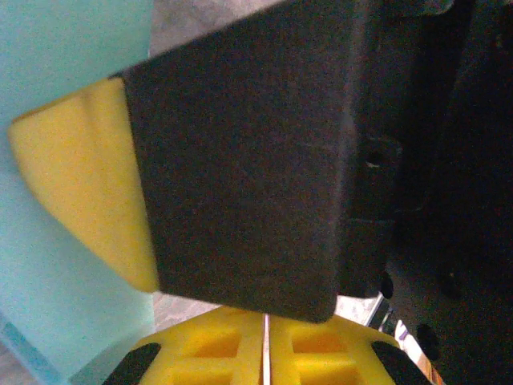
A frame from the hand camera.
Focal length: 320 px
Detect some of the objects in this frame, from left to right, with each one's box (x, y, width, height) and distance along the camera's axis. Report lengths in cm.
1. light blue box: [0, 0, 154, 384], 8.2 cm
2. yellow plastic piece: [9, 79, 149, 213], 4.6 cm
3. black plastic part: [123, 0, 256, 322], 4.3 cm
4. black plastic part: [341, 136, 61, 162], 6.2 cm
5. black plastic part: [386, 0, 95, 211], 4.9 cm

